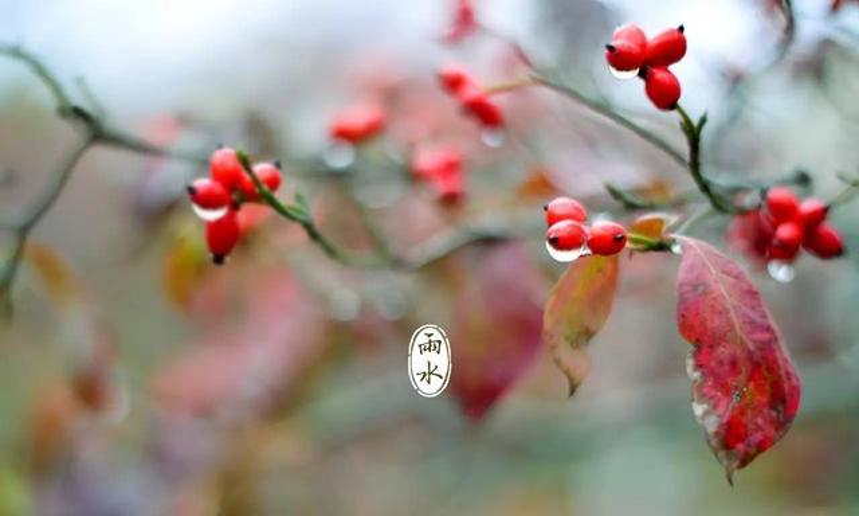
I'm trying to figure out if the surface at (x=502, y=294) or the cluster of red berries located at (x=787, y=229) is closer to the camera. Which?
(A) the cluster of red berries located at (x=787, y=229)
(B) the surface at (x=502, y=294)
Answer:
(A)
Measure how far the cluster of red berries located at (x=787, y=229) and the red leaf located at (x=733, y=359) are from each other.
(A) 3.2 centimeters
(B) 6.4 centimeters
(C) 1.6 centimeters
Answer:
(B)
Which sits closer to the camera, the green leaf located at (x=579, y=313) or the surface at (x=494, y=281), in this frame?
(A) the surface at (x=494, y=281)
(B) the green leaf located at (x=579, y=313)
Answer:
(B)
